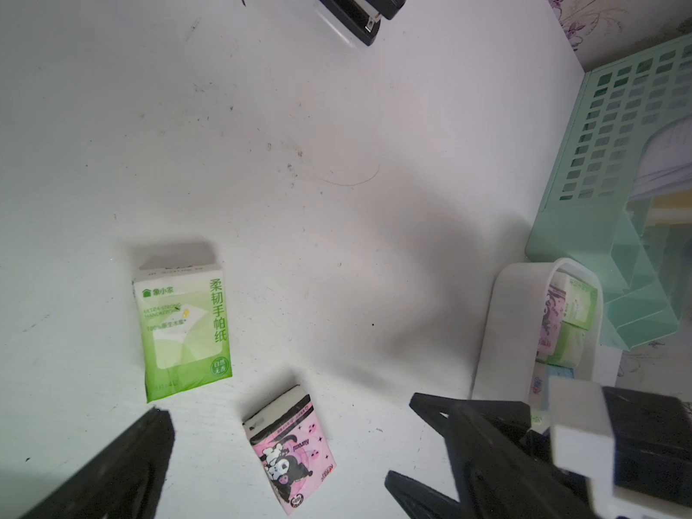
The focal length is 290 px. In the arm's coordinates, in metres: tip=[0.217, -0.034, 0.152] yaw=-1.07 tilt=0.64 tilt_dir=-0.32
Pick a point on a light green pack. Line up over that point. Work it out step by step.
Light green pack: at (184, 332)
Spot straight below the gripper: (228, 327)
Offset right in the image ~ -0.028 m
Offset up in the image ~ 0.001 m
Image right, in the arm's axes = (cos(yaw), sin(yaw)) = (cos(-1.07), sin(-1.07)) = (0.480, -0.877)
Image up, in the arm's axes = (-sin(yaw), cos(yaw)) = (0.877, 0.480)
Move = offset right * image right + offset up * image up = -0.028 * (0.480, -0.877) + 0.001 * (0.877, 0.480) = (-0.013, 0.025) m
Goal = tip + move = (0.217, -0.034) + (-0.013, 0.025) = (0.204, -0.009) m
Distance to move = sqrt((-0.013)**2 + 0.025**2) = 0.028 m
Lined up to begin with (within 0.02 m)? 0.028 >= 0.02, so no
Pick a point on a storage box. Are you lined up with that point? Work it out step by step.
Storage box: at (499, 336)
Spot straight below the gripper: (228, 327)
Offset right in the image ~ 0.322 m
Offset up in the image ~ -0.054 m
Image right, in the arm's axes = (cos(yaw), sin(yaw)) = (cos(-1.07), sin(-1.07)) = (0.480, -0.877)
Image up, in the arm's axes = (-sin(yaw), cos(yaw)) = (0.877, 0.480)
Move = offset right * image right + offset up * image up = 0.322 * (0.480, -0.877) + (-0.054) * (0.877, 0.480) = (0.107, -0.308) m
Goal = tip + move = (0.217, -0.034) + (0.107, -0.308) = (0.324, -0.342) m
Distance to move = sqrt(0.107**2 + (-0.308)**2) = 0.326 m
Lined up (within 0.02 m)? 0.326 >= 0.02, so no
